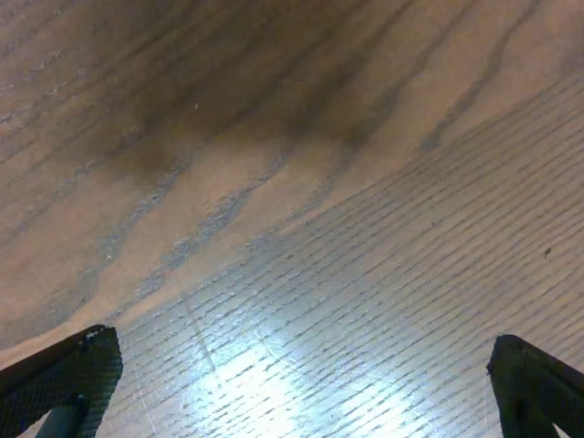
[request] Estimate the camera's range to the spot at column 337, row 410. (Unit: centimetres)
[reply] 17.4 cm
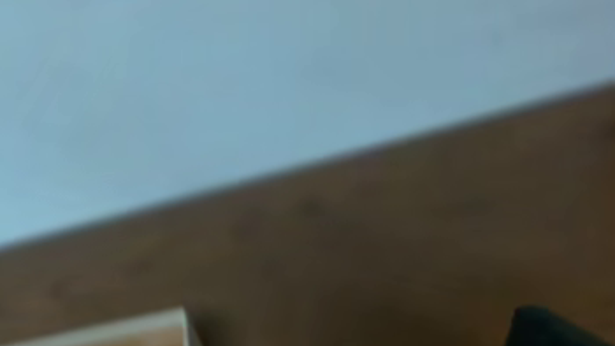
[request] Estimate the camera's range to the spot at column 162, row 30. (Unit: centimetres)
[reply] 60.5 cm
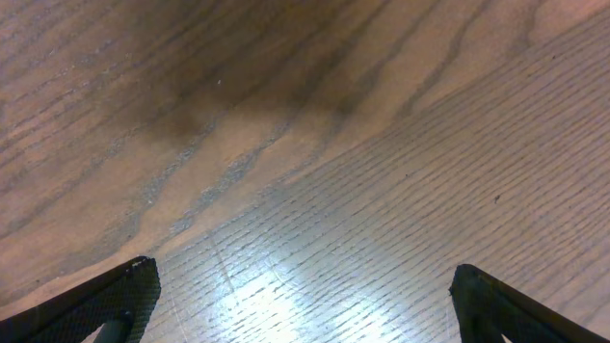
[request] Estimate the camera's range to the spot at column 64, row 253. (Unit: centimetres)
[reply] 15.9 cm
